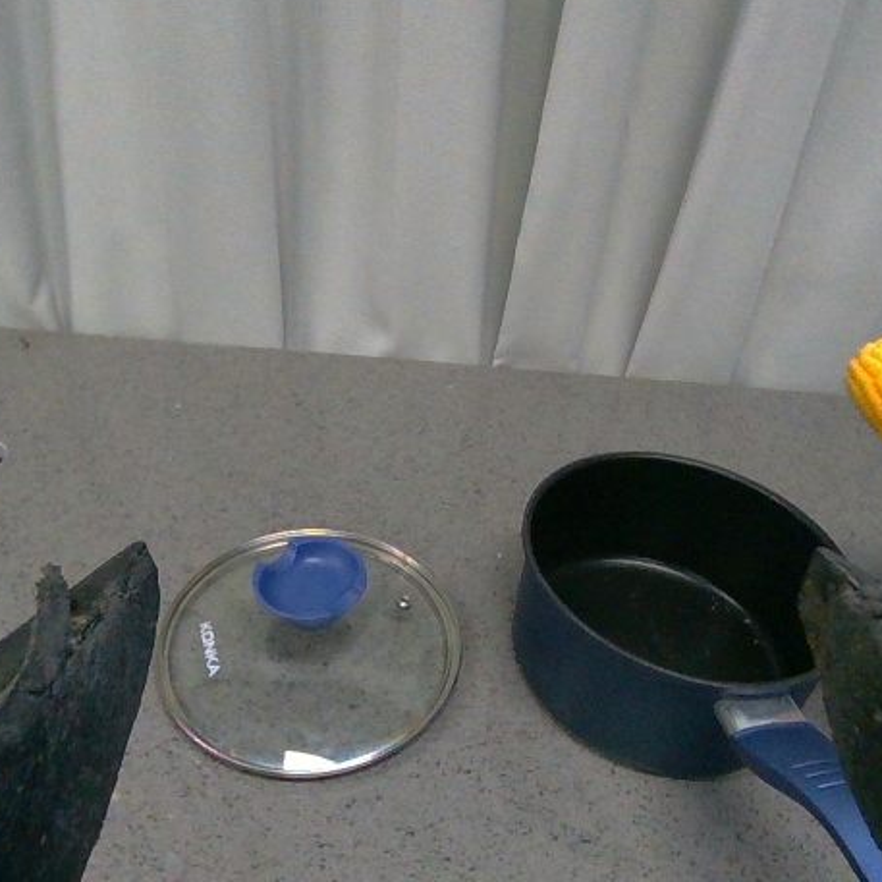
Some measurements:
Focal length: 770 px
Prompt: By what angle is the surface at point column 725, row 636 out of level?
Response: About 2°.

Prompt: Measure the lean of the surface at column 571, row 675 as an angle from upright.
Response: About 5°.

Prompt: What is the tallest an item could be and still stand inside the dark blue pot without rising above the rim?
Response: About 8 cm.

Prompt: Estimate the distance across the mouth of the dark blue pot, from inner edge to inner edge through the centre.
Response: About 16 cm.

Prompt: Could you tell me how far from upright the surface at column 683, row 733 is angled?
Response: About 5°.

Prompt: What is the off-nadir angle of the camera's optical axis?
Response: About 55°.

